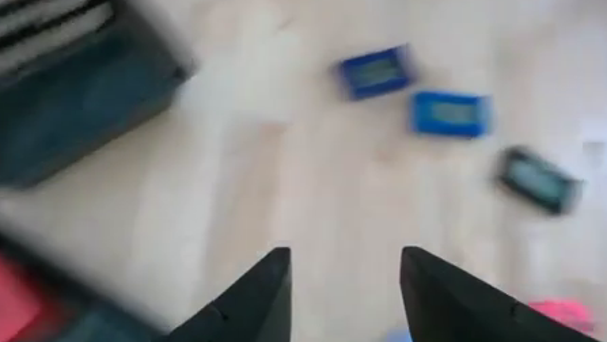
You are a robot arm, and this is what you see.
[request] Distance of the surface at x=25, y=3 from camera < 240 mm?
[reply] No
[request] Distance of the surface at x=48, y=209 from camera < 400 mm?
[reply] Yes
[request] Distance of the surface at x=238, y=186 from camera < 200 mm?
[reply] No
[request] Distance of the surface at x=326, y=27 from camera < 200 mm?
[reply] No
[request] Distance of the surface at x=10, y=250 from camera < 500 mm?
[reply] Yes
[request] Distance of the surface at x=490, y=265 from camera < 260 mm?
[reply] No
